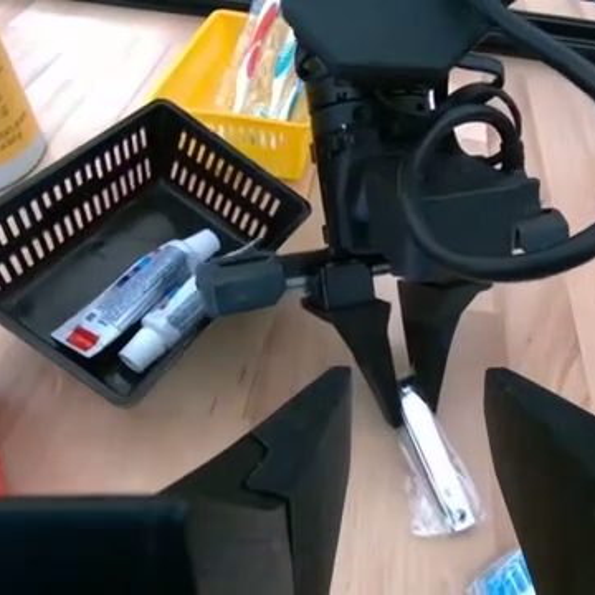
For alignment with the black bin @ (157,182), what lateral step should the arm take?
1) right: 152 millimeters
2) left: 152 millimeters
2) left: 152 millimeters

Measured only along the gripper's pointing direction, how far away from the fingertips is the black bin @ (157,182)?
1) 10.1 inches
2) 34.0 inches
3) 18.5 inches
1) 10.1 inches

